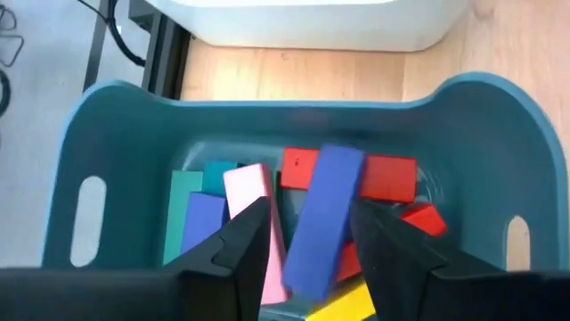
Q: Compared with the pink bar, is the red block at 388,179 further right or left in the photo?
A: right
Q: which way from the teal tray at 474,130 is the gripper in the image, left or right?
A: left
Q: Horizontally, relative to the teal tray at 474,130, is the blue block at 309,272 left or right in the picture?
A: left
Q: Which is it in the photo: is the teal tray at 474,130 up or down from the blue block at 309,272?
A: up
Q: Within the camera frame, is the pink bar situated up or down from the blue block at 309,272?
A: up
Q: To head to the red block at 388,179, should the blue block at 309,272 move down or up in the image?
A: up
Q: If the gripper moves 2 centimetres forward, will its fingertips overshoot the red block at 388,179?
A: no
